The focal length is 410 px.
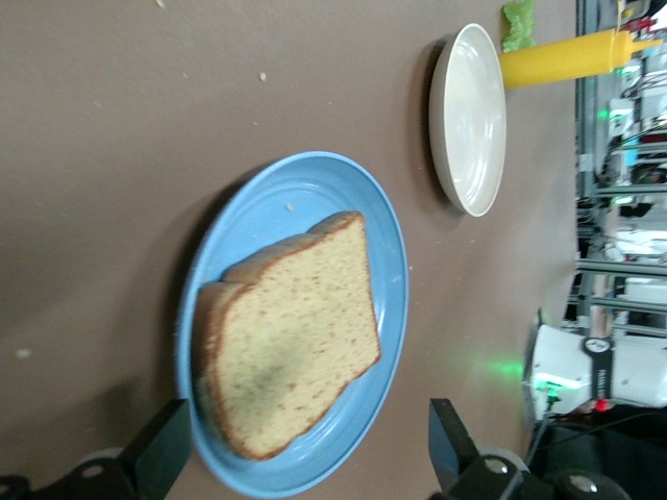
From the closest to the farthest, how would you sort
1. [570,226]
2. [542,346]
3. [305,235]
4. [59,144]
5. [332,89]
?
[59,144] → [305,235] → [332,89] → [542,346] → [570,226]

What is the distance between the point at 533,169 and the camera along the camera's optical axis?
78.9 cm

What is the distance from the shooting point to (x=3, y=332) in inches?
5.58

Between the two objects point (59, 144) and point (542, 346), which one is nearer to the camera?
point (59, 144)

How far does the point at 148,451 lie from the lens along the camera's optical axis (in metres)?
0.117

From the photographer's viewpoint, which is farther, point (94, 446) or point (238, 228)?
point (238, 228)

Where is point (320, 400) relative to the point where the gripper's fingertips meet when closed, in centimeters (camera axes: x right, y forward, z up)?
(0.0, 8.6, -2.8)

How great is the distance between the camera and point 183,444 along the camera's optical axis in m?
0.143

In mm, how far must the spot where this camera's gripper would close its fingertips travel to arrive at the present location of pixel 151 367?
80

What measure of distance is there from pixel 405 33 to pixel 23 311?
351 mm

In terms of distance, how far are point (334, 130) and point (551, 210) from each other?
89.0 cm

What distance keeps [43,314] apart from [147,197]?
0.204 ft

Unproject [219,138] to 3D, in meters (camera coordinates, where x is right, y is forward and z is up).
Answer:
(-0.061, 0.210, 0.061)

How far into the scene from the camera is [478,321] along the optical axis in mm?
570

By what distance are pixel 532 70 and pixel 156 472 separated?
597 mm

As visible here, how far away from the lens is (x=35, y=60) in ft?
0.476

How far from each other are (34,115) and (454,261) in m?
0.424

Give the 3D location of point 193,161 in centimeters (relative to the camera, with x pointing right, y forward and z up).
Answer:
(-7.1, 19.8, 4.6)

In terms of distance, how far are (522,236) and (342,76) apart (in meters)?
0.591

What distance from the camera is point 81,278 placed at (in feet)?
0.528

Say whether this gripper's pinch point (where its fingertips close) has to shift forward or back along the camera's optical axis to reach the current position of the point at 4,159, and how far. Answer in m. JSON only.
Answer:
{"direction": "back", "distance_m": 0.025}

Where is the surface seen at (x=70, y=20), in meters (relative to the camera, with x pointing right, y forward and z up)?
(-0.102, 0.153, 0.090)

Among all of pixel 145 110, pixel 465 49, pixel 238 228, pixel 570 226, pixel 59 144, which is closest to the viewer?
pixel 59 144

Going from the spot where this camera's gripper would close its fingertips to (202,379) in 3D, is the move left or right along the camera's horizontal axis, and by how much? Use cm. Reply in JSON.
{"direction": "left", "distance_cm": 5.1}

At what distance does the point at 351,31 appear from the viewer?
295 millimetres

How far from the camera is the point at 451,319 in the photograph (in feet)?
1.597

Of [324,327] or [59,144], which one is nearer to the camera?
[59,144]
